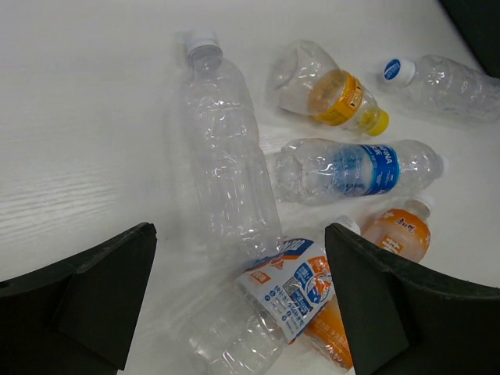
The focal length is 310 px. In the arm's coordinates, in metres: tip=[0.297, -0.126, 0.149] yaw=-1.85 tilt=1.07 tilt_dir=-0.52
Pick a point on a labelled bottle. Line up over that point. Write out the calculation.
Labelled bottle: pixel (308, 83)
Spot straight below the gripper: (183, 229)
Gap right in the image ~ 0.105 m
Gap up in the image ~ 0.136 m
Image right, in the arm's axes = (cos(yaw), sin(yaw)) = (cos(-1.85), sin(-1.85)) = (-0.276, -0.961)
Image up, in the arm's axes = (-sin(yaw), cos(yaw)) = (0.961, -0.276)
Move = gap right * image right + gap up * image up = 0.105 * (-0.276, -0.961) + 0.136 * (0.961, -0.276) = (0.102, -0.138) m
New position = tip + move = (0.297, -0.126) + (0.102, -0.138) = (0.399, -0.264) m
Distance to move = sqrt(0.102**2 + (-0.138)**2) = 0.172 m
Lined up before the move (within 0.02 m)? 0.172 >= 0.02, so no
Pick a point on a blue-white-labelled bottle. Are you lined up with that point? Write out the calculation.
Blue-white-labelled bottle: pixel (318, 171)
Spot straight below the gripper: (183, 229)
Gap right in the image ~ 0.109 m
Gap up in the image ~ 0.051 m
Image right, in the arm's axes = (cos(yaw), sin(yaw)) = (cos(-1.85), sin(-1.85)) = (-0.276, -0.961)
Image up, in the arm's axes = (-sin(yaw), cos(yaw)) = (0.961, -0.276)
Move = gap right * image right + gap up * image up = 0.109 * (-0.276, -0.961) + 0.051 * (0.961, -0.276) = (0.019, -0.119) m
New position = tip + move = (0.297, -0.126) + (0.019, -0.119) = (0.316, -0.245) m
Distance to move = sqrt(0.019**2 + (-0.119)**2) = 0.121 m
Lined up (within 0.02 m)? 0.121 >= 0.02, so no
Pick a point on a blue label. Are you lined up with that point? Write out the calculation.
Blue label: pixel (393, 68)
Spot straight below the gripper: (183, 229)
Gap right in the image ~ 0.239 m
Gap up in the image ~ 0.191 m
Image right, in the arm's axes = (cos(yaw), sin(yaw)) = (cos(-1.85), sin(-1.85)) = (-0.276, -0.961)
Image up, in the arm's axes = (-sin(yaw), cos(yaw)) = (0.961, -0.276)
Move = gap right * image right + gap up * image up = 0.239 * (-0.276, -0.961) + 0.191 * (0.961, -0.276) = (0.118, -0.282) m
New position = tip + move = (0.297, -0.126) + (0.118, -0.282) = (0.415, -0.408) m
Distance to move = sqrt(0.118**2 + (-0.282)**2) = 0.306 m
Lined up (within 0.02 m)? 0.306 >= 0.02, so no
